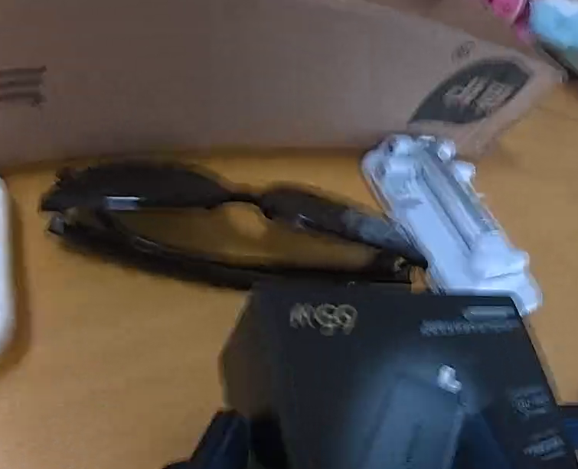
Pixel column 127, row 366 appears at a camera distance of 14.0 cm.
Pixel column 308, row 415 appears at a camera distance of 10.2 cm.
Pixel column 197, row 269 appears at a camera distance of 16.5 cm.
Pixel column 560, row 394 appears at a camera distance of 20.0 cm.
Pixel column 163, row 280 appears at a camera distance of 16.4 cm.
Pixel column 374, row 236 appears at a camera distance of 17.3 cm.
